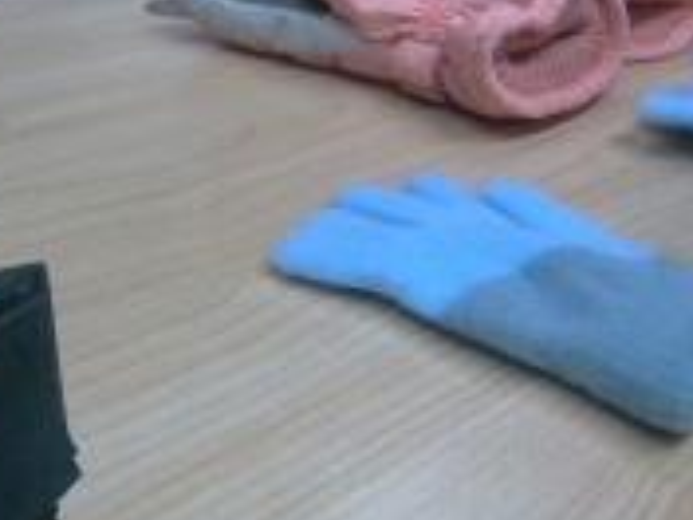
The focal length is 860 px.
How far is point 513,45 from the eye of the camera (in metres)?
0.313

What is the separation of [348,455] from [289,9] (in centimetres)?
24.7

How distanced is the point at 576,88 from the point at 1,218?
0.219 m

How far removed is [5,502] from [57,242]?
18.4 cm

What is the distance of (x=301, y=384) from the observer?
0.661 ft

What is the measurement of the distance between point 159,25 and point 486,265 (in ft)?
0.921

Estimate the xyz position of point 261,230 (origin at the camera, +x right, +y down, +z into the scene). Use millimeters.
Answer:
(-25, -9, 263)

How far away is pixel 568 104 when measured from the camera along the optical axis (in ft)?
1.101

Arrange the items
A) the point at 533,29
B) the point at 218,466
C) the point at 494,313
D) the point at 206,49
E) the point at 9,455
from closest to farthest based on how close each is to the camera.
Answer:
the point at 9,455
the point at 218,466
the point at 494,313
the point at 533,29
the point at 206,49

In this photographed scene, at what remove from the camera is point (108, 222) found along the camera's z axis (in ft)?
0.875

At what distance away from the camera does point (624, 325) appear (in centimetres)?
19.5

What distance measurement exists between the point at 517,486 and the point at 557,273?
2.44 inches

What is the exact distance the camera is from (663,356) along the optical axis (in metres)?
0.186

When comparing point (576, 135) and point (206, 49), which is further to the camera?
point (206, 49)

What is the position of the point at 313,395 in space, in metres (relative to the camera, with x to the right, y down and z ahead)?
(-0.007, 0.031, 0.198)

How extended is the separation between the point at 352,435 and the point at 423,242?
0.228 ft

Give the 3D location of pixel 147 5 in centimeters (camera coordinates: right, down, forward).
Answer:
(-10.6, -13.7, 46.6)

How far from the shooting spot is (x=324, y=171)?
0.977 ft

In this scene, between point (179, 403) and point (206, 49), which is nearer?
point (179, 403)

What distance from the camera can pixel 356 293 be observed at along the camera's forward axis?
23.4cm

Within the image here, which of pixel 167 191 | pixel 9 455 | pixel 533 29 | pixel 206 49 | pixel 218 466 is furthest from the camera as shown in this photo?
pixel 206 49

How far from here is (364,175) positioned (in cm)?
29.6

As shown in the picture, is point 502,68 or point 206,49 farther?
point 206,49
